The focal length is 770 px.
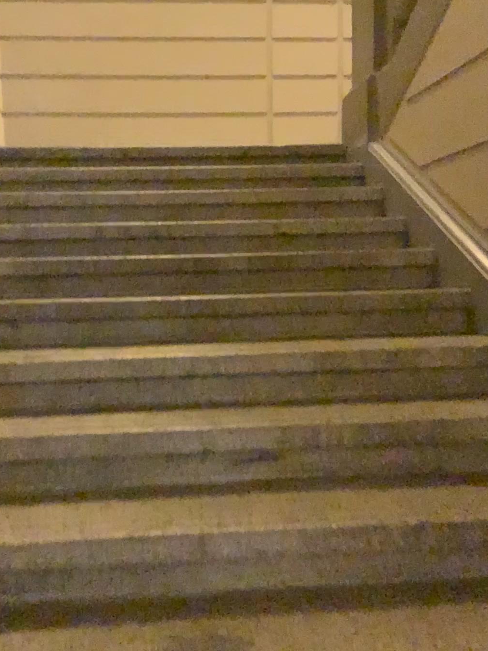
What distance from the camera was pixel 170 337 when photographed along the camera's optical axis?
253 centimetres

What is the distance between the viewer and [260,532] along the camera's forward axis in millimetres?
1655

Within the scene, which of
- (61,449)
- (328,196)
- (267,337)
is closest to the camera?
(61,449)

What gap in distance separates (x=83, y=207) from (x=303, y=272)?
3.71 feet

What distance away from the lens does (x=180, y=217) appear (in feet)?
11.5

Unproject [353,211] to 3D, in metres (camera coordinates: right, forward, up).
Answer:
(0.52, 3.67, 0.54)

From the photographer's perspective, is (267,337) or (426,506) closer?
(426,506)

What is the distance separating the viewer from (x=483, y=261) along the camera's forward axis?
8.55 ft

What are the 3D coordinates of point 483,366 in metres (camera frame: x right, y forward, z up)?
(0.74, 2.43, -0.13)

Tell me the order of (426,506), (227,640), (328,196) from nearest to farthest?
(227,640)
(426,506)
(328,196)

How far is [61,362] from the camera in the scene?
7.63ft

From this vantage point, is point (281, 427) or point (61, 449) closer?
point (61, 449)

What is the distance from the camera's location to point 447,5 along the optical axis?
9.70 feet

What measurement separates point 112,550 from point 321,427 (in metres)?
0.69

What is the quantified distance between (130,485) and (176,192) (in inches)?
84.1

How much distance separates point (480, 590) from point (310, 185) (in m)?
2.59

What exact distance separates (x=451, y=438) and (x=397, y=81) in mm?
2060

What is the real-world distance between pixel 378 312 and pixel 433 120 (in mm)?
895

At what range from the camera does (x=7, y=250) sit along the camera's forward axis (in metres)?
3.05

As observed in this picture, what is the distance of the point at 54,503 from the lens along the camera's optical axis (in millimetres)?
1821

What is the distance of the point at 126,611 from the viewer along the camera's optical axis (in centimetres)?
161

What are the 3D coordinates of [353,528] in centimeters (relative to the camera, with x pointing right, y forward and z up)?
(24, 168, -44)
